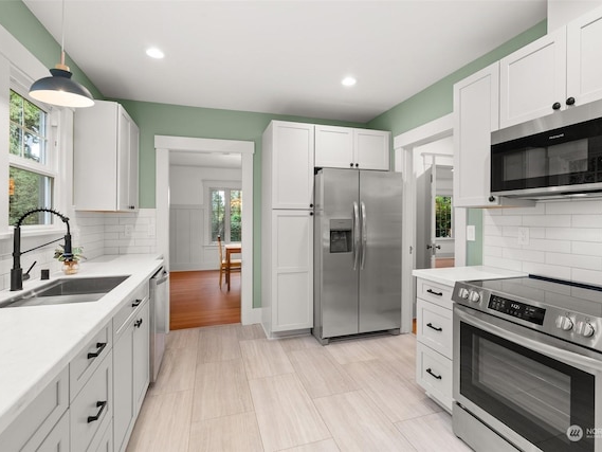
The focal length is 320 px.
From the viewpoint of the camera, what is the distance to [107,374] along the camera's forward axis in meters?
1.46

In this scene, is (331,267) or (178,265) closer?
(331,267)

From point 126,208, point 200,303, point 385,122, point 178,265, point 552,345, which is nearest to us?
point 552,345

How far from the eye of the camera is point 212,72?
293cm

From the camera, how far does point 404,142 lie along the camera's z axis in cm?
352

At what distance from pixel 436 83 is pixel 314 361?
2.86 m

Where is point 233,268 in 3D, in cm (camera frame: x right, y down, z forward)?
(-136, 85, 656)

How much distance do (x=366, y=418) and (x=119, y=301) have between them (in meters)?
1.67

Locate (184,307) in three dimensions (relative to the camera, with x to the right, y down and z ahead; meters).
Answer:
(-1.69, 1.19, 4.75)

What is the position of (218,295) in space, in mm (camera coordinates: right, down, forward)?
(-1377, 1170, 5456)

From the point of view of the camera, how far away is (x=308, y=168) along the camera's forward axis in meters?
3.53

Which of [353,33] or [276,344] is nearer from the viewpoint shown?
[353,33]

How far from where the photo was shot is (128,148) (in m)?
3.16

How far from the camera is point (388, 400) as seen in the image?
2.30 metres

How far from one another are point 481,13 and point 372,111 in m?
1.91

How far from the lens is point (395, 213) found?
3.48 meters

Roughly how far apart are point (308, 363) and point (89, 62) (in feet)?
10.6

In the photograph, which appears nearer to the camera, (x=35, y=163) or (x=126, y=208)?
(x=35, y=163)

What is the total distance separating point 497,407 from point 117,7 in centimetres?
317

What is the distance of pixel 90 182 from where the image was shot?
2835 mm

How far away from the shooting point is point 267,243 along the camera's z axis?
3.65m

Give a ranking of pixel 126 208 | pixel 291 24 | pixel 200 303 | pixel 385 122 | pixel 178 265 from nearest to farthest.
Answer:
pixel 291 24
pixel 126 208
pixel 385 122
pixel 200 303
pixel 178 265

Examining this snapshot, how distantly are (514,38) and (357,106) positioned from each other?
1705mm
